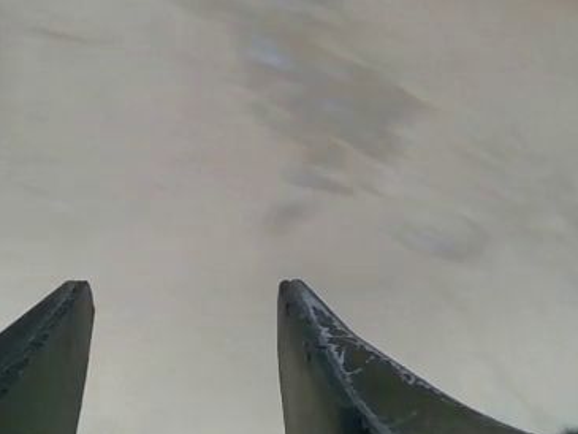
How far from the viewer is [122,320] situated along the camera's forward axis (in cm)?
33.1

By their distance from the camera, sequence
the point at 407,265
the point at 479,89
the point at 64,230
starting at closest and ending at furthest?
the point at 64,230, the point at 407,265, the point at 479,89

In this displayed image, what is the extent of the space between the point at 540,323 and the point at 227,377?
17.9 cm

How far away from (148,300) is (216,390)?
0.056 metres

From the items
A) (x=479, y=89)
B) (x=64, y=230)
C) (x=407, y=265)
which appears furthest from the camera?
(x=479, y=89)

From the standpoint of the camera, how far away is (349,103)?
38.2 centimetres

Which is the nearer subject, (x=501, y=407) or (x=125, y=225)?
(x=125, y=225)

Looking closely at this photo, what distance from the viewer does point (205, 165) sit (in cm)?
35.4

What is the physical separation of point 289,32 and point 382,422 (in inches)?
12.67

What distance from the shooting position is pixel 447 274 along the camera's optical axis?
0.383 m

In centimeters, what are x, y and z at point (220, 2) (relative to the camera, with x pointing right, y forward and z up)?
(-3.8, 37.0, 11.9)

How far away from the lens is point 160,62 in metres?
0.355

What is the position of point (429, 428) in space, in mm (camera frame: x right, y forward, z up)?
(16, 81, -24)

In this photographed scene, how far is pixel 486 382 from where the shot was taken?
38.0cm

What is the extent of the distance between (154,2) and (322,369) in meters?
0.302

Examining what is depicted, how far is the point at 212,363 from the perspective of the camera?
1.115 ft

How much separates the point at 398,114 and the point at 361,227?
0.226 ft

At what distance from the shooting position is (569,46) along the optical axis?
1.409 feet

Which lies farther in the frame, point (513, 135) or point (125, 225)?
point (513, 135)

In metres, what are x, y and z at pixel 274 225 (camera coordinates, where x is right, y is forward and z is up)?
(-0.008, 0.360, -0.004)

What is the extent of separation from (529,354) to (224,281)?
0.174m

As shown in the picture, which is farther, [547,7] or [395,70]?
[547,7]

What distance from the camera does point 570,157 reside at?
417 millimetres
